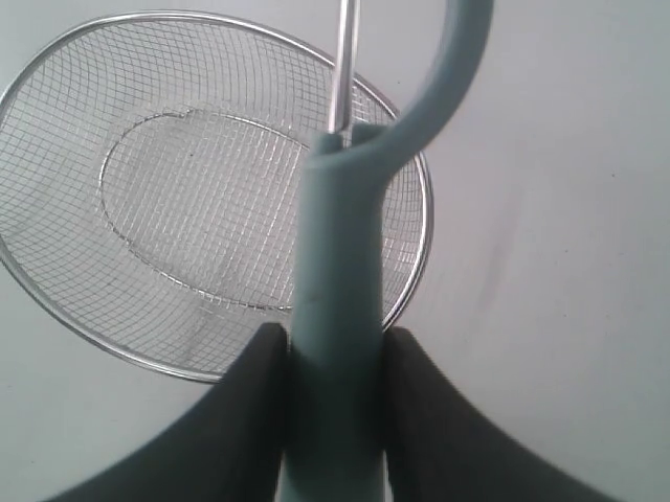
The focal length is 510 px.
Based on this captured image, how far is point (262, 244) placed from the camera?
36.3cm

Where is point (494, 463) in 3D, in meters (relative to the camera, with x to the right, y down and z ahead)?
(0.021, 0.031, 0.067)

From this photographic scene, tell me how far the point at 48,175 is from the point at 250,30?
198mm

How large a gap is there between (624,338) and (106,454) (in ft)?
1.139

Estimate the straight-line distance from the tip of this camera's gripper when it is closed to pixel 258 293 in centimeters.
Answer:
24.3

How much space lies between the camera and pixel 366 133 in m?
0.108

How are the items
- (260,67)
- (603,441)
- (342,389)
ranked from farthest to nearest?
(260,67)
(603,441)
(342,389)

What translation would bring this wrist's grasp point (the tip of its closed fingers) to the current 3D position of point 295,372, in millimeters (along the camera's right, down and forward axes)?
(-7, -2, -16)

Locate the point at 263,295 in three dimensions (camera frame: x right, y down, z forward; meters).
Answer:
(-0.049, 0.047, 0.356)

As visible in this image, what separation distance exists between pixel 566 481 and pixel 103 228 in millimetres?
389

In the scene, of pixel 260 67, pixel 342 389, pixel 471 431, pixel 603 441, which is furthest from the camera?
pixel 260 67

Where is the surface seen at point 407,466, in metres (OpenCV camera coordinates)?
(0.012, 0.038, 0.083)

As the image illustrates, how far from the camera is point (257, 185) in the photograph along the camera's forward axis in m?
0.373

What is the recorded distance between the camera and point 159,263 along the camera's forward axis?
379 mm

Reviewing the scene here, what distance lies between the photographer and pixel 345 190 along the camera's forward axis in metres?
0.103

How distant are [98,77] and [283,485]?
0.369m

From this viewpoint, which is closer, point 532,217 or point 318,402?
point 318,402

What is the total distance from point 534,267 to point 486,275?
29 millimetres

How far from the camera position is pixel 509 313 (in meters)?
0.320

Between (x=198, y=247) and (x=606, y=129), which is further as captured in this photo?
(x=198, y=247)

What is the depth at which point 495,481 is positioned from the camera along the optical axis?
6.3cm

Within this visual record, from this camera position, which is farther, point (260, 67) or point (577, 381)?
point (260, 67)

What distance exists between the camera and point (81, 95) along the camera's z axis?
0.393 metres

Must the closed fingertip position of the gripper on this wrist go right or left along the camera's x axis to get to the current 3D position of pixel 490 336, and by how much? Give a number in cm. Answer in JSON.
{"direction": "right", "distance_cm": 9.7}

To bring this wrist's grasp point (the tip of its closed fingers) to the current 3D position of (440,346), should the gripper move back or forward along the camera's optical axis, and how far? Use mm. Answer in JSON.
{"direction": "forward", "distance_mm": 206}

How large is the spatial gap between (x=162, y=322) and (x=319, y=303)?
0.980 feet

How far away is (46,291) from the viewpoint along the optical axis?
35.6 centimetres
